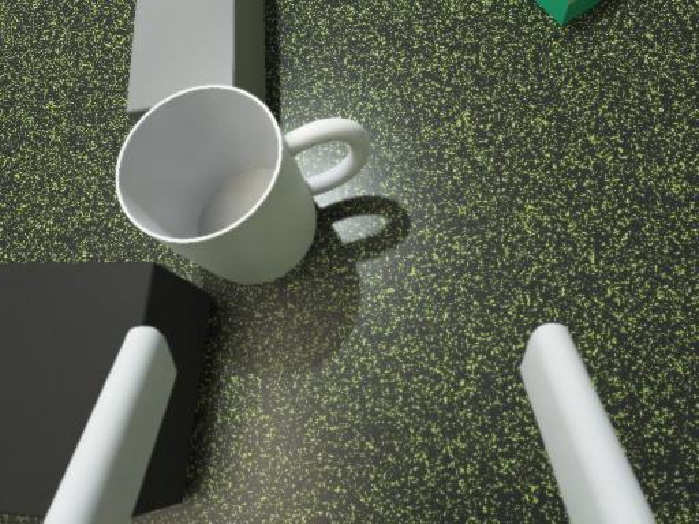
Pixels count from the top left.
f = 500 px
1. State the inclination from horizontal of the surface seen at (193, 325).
90°
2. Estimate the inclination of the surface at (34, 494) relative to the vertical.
90°
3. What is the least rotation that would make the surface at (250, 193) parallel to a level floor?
0°
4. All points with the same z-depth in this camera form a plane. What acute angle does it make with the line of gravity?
70°
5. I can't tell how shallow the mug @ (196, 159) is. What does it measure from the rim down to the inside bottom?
7.0 cm
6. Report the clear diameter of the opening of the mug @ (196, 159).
7.2 cm
